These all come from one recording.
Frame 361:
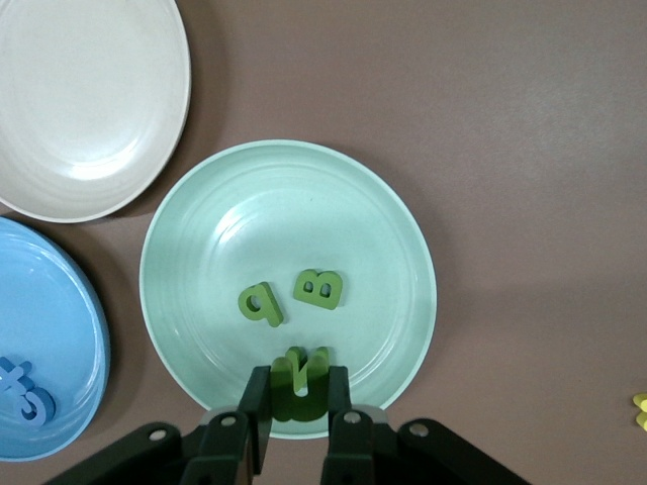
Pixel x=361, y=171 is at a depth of 23.0cm.
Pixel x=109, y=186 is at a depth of 28.2cm.
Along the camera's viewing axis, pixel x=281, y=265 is 27.1cm out.
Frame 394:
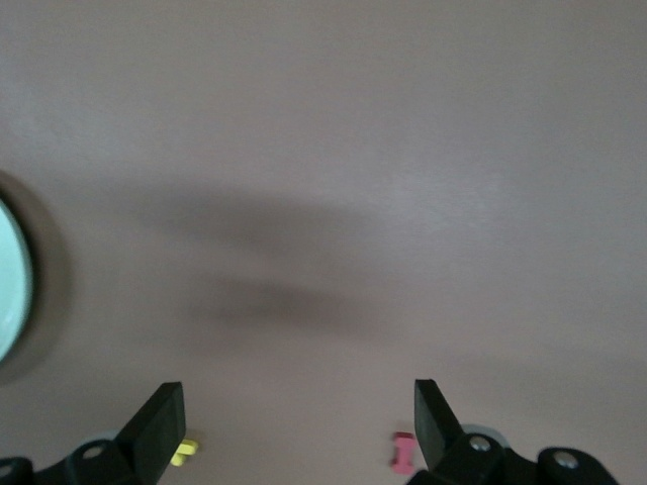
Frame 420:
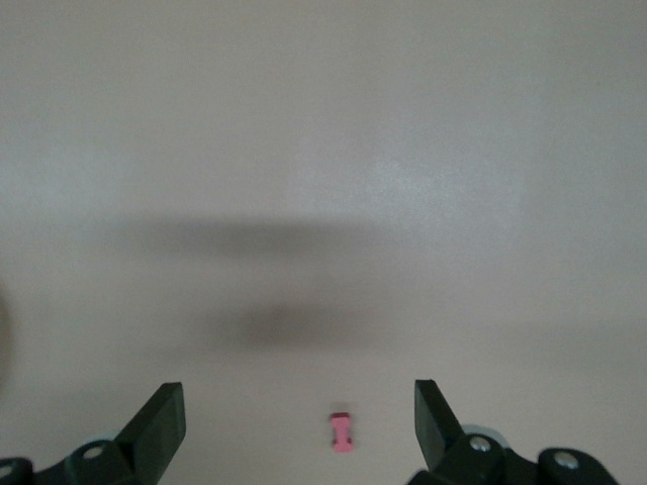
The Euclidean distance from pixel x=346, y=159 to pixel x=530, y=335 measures 21.3cm.
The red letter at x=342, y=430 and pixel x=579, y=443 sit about 20.3cm from each other.
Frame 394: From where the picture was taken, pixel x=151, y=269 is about 31.9cm away.
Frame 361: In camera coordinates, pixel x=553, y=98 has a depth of 23.3cm.
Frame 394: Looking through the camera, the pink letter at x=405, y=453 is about 31.6cm away.
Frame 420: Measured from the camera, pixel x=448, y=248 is 32.3cm away.
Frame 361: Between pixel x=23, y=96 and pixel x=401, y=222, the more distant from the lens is pixel x=23, y=96.
